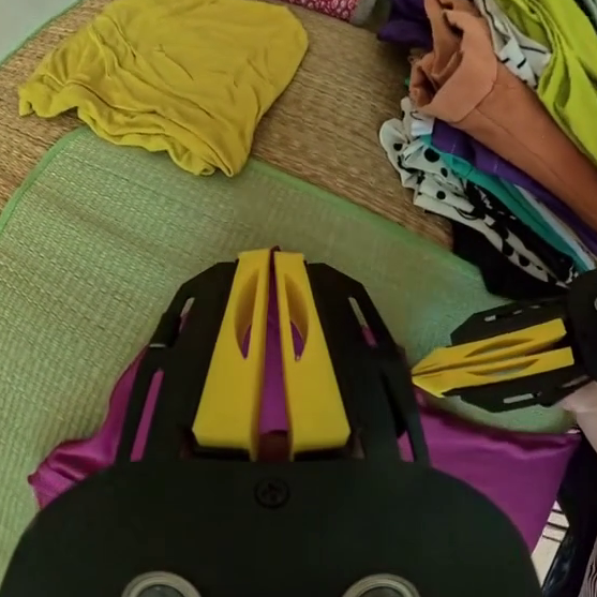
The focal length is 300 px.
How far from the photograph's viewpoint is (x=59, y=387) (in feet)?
0.71

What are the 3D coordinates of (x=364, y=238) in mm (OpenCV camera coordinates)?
(74, -65, 325)

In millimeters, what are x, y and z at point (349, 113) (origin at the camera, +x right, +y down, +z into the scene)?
(76, -253, 366)

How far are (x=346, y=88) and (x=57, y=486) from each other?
585 mm

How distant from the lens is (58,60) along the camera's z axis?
0.24 meters

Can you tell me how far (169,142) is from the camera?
264 mm

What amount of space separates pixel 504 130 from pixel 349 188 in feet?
0.59

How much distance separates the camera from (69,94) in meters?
0.24

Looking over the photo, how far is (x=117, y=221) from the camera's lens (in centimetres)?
25.9

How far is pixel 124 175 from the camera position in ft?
0.87

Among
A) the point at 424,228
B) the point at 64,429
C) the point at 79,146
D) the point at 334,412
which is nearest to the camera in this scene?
the point at 334,412

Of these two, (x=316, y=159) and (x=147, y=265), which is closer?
(x=147, y=265)

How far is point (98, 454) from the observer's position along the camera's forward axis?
20.0 centimetres

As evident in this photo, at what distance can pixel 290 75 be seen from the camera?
0.35 metres

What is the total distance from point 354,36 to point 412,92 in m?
0.30

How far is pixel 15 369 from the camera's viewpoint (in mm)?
205

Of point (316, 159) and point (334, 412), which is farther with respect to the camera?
point (316, 159)

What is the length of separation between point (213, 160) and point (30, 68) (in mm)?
390

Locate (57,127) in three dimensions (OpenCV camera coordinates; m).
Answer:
(-0.295, -0.205, 0.254)

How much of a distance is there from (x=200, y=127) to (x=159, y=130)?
0.04 metres

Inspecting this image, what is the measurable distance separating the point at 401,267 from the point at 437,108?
0.17 meters

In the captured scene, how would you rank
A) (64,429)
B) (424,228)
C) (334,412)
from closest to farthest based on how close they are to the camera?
(334,412) → (64,429) → (424,228)

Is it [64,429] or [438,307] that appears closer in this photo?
[64,429]
